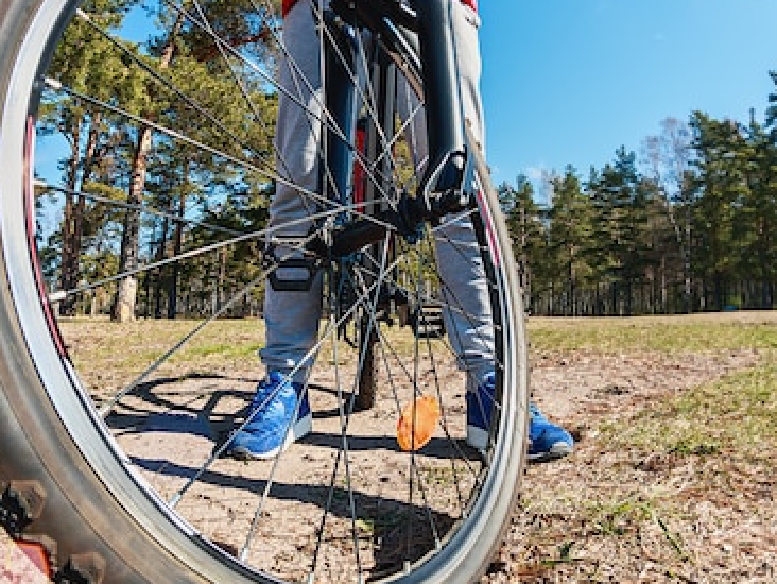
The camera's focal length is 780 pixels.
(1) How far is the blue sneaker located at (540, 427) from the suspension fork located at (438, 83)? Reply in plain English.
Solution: The Euclidean distance from the blue sneaker located at (540, 427) to the suspension fork located at (438, 83) measures 54.9 cm.
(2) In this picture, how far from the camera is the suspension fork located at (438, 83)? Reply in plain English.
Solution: The depth of the suspension fork located at (438, 83) is 100.4 cm.
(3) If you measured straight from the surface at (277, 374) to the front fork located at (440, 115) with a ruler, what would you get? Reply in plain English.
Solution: The distance from the surface at (277, 374) to the front fork located at (440, 115) is 51.7 cm.
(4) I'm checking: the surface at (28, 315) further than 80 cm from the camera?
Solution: no
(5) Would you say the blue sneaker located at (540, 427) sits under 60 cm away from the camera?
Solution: no
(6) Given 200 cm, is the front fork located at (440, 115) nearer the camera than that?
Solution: yes
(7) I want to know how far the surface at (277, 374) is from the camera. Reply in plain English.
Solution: The distance between the lens and the surface at (277, 374) is 126.7 cm.
